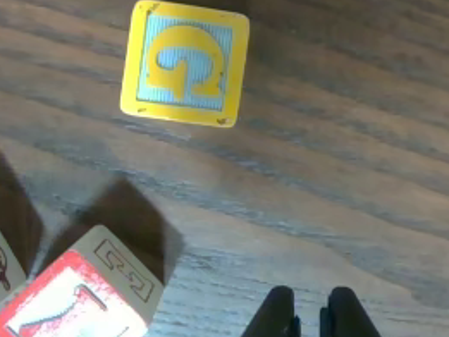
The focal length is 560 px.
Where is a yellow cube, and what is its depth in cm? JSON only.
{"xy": [188, 38], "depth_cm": 14.4}
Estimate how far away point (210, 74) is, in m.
0.14
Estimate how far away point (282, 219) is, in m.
0.18
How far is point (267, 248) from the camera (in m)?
0.18
